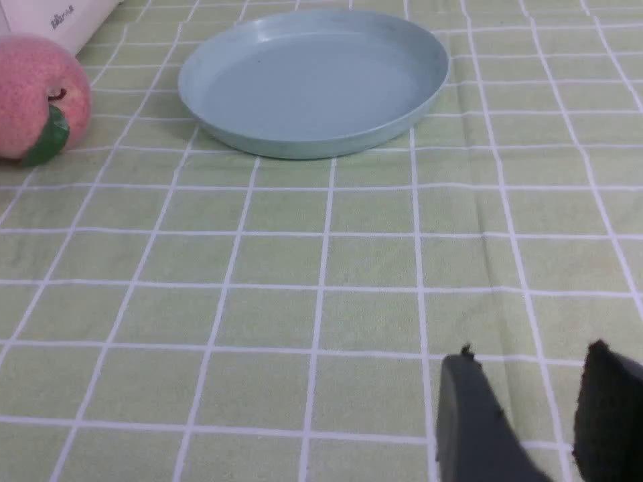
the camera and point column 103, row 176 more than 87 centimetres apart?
no

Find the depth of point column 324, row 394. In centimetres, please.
Looks like 25.3 centimetres.

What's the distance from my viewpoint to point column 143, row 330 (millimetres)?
Its depth is about 285 millimetres.

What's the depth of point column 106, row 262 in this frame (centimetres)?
Depth: 32.1 centimetres.

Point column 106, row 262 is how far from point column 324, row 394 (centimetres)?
~14.5 centimetres

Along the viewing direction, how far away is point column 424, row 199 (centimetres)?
About 34.2 centimetres.

